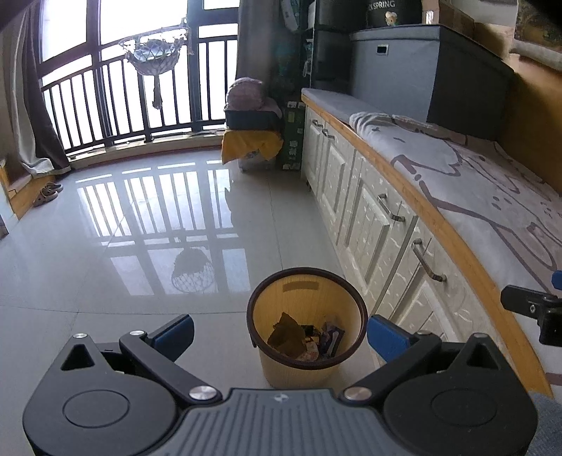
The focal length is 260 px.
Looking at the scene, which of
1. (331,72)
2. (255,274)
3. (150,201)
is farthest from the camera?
(150,201)

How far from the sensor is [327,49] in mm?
1017

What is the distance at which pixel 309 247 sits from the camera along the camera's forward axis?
105.4 cm

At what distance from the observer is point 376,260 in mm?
641

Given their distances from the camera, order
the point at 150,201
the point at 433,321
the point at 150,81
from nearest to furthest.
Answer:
the point at 433,321
the point at 150,201
the point at 150,81

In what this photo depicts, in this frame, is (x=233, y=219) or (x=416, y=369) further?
(x=233, y=219)

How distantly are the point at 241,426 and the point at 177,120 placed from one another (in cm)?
223.4

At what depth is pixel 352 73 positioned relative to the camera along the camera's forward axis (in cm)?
104.5

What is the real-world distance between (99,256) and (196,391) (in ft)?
3.96

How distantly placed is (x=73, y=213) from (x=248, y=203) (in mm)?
1126

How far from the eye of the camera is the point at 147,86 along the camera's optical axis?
1526 mm

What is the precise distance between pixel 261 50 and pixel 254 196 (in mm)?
1081

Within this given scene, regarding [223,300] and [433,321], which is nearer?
[433,321]

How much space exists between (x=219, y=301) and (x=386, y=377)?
818 mm

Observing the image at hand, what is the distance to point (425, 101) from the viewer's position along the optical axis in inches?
23.06

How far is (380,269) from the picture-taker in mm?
609

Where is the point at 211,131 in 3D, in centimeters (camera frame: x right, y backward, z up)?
(-55.5, -190.9, 100.9)

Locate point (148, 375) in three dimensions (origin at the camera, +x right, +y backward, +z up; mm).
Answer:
(-42, -70, -38)

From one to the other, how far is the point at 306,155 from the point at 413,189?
1.02 metres

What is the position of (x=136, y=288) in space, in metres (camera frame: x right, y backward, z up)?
(-0.526, -0.861, -0.120)

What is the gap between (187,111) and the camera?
1763mm

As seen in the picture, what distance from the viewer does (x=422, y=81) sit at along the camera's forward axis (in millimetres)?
573

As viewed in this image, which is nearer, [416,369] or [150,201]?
[416,369]
